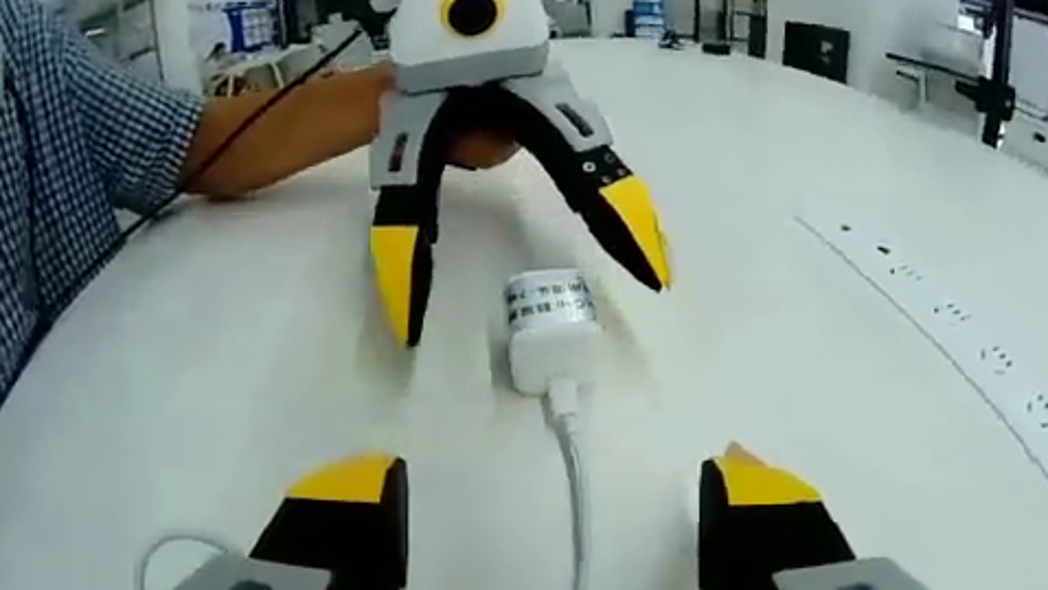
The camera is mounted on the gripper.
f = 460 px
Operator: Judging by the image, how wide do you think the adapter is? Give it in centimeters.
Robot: 3.3
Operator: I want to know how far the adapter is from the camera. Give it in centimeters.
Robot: 16.4
